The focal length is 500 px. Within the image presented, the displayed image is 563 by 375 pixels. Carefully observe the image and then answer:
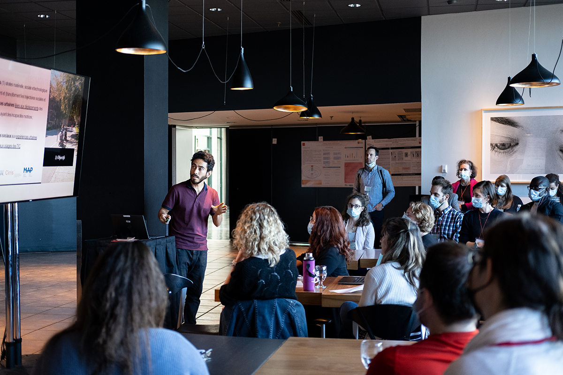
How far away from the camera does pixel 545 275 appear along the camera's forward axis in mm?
921

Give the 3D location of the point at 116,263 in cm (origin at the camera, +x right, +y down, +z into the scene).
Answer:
(-42, 19, 129)

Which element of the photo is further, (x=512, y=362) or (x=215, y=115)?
(x=215, y=115)

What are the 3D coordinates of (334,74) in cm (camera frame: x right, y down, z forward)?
(83, -178, 793)

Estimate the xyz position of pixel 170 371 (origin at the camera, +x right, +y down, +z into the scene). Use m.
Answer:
(-0.29, 0.47, 1.30)

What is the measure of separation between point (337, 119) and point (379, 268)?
718 centimetres

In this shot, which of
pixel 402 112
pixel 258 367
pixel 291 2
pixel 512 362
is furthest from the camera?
pixel 402 112

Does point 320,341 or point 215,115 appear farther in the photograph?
point 215,115

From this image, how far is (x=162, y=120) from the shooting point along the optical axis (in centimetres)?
499

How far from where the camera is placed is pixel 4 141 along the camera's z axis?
123 inches

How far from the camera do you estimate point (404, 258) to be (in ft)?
9.05

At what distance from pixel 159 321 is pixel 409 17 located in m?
7.06

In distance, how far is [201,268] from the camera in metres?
4.73

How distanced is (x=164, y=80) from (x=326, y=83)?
140 inches

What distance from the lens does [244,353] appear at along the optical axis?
6.87 ft

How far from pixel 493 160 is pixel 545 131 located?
75 centimetres

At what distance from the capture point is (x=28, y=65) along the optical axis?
3.29m

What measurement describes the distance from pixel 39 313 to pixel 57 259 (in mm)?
3602

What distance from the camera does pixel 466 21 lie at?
7.13 meters

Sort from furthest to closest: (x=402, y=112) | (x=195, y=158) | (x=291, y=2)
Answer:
(x=402, y=112) > (x=291, y=2) > (x=195, y=158)

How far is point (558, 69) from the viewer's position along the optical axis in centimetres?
675

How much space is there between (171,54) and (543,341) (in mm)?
8684

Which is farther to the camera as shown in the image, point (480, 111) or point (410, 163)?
point (410, 163)
